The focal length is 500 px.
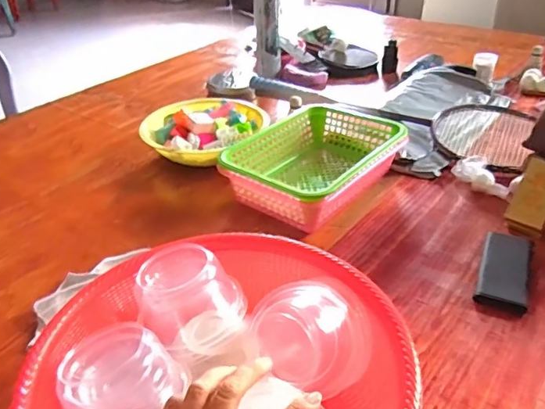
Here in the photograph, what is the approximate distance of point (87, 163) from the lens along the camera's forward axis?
1.03 meters

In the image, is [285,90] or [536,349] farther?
[285,90]

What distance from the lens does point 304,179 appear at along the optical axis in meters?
0.91

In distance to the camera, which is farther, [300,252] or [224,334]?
[300,252]

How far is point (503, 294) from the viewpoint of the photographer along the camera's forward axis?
63.0cm

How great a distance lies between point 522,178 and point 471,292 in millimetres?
227

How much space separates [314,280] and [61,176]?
2.141 ft

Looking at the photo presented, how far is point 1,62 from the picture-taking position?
1.42 m

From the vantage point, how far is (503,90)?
1.24m

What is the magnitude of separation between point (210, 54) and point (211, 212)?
84.6 centimetres

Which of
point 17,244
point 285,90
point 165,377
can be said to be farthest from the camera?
point 285,90

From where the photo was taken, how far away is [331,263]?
550mm

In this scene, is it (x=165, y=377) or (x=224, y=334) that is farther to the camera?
(x=224, y=334)

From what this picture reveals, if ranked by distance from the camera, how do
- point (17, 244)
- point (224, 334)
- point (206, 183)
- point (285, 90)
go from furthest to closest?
point (285, 90), point (206, 183), point (17, 244), point (224, 334)

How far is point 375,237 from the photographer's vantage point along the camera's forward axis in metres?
0.78

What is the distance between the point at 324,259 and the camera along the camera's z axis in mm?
556

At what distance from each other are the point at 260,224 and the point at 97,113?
2.120ft

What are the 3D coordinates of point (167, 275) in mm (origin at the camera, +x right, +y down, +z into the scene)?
(-113, 76, 536)

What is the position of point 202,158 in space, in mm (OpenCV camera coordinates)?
(-131, -86, 924)

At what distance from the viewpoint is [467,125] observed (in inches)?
40.32

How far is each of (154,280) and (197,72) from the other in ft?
3.35

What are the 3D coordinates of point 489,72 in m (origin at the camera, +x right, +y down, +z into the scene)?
(0.538, -0.327, 1.233)

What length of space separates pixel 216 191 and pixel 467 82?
688 millimetres
